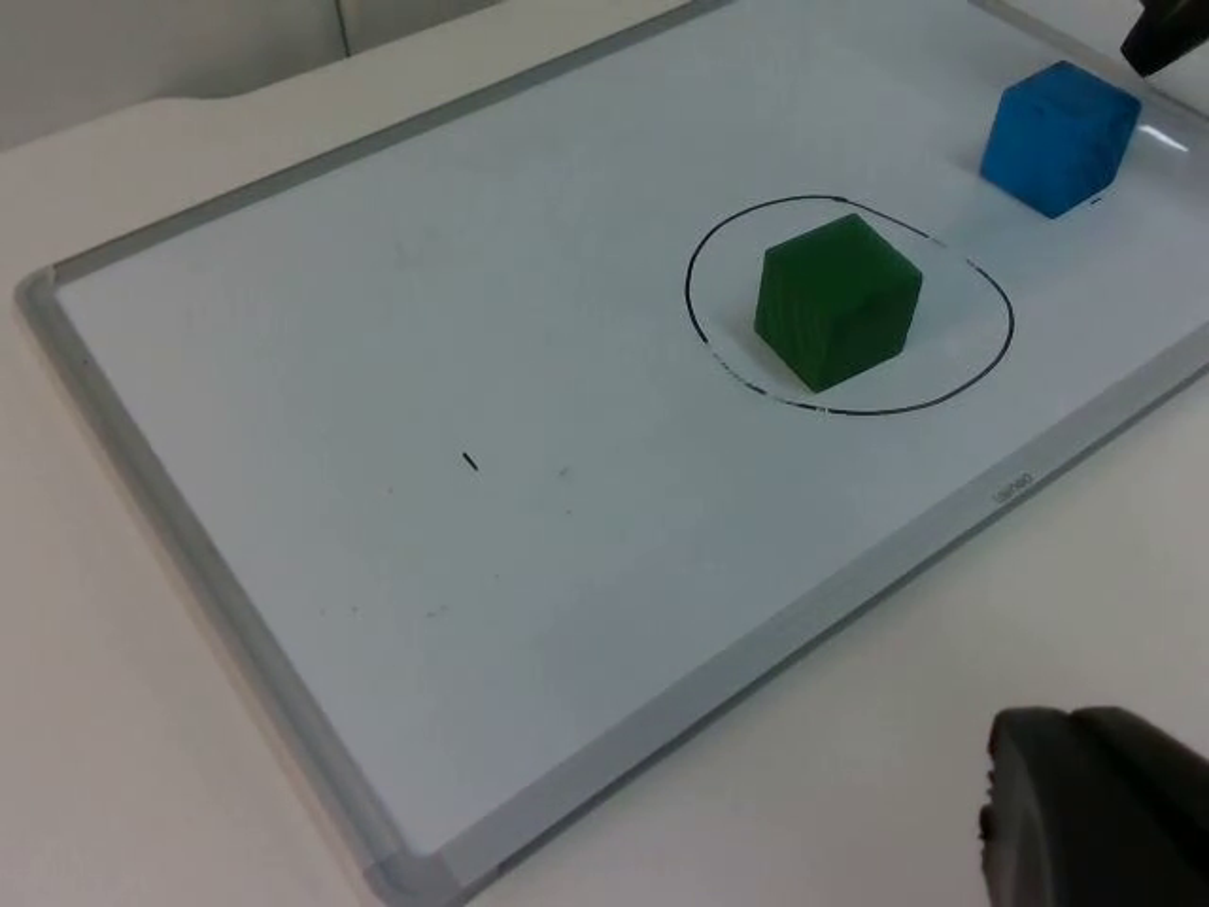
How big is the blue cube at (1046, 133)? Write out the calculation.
Real size ≈ 6.9 cm
Endpoints: (1000, 108), (1116, 170)
Size in the image = √((1116 − 1000)² + (170 − 108)²) = 132 px
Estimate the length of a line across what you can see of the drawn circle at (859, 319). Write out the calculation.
Real size ≈ 15.6 cm
Endpoints: (696, 250), (988, 375)
Size in the image = √((988 − 696)² + (375 − 250)²) = 318 px
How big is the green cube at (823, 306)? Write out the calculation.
Real size ≈ 7.2 cm
Endpoints: (762, 335), (913, 265)
Size in the image = √((913 − 762)² + (335 − 265)²) = 166 px
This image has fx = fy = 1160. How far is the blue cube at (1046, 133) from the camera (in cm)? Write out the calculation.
Distance from the camera = focal length × real size ÷ size in the image = 1160 × 6.9 ÷ 132 = 60.6 cm
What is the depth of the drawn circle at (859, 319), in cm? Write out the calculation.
Distance from the camera = focal length × real size ÷ size in the image = 1160 × 15.6 ÷ 318 = 56.9 cm
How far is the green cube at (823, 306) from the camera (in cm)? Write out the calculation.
Distance from the camera = focal length × real size ÷ size in the image = 1160 × 7.2 ÷ 166 = 50.3 cm
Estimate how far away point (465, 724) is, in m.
0.42
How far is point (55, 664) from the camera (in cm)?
44.1
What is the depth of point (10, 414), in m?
0.53
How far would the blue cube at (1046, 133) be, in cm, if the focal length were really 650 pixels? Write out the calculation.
Distance from the camera = focal length × real size ÷ size in the image = 650 × 6.9 ÷ 132 = 34.0 cm
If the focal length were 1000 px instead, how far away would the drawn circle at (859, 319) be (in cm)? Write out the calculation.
Distance from the camera = focal length × real size ÷ size in the image = 1000 × 15.6 ÷ 318 = 49.1 cm
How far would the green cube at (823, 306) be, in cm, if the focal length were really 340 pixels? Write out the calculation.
Distance from the camera = focal length × real size ÷ size in the image = 340 × 7.2 ÷ 166 = 14.7 cm
